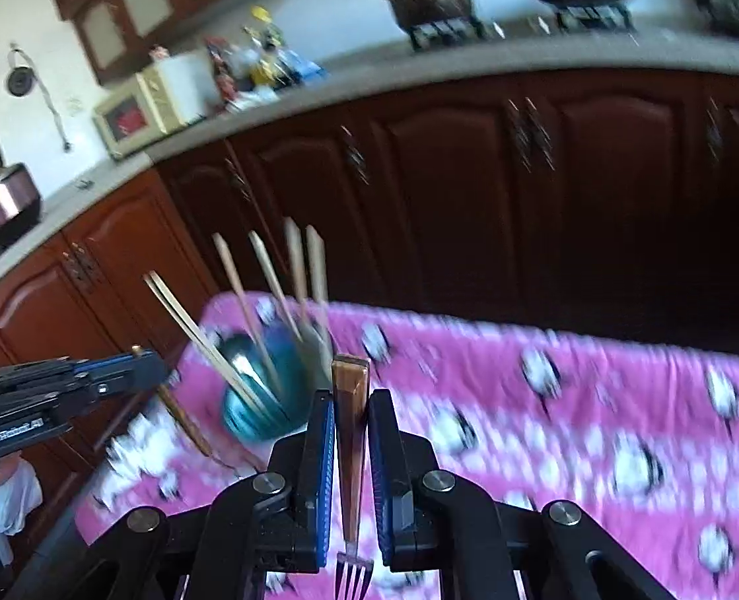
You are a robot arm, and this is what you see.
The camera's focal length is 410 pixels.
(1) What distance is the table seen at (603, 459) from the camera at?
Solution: 30.3 centimeters.
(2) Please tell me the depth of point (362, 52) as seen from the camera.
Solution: 125.6 centimeters.
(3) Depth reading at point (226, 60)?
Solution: 119.2 centimeters.
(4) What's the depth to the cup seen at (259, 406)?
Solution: 37.3 centimeters.
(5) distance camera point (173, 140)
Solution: 111.5 centimeters.
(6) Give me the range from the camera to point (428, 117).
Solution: 82.0 centimeters.
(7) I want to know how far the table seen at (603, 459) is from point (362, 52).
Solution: 141.4 centimeters.
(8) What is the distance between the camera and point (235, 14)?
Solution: 127.7 centimeters.
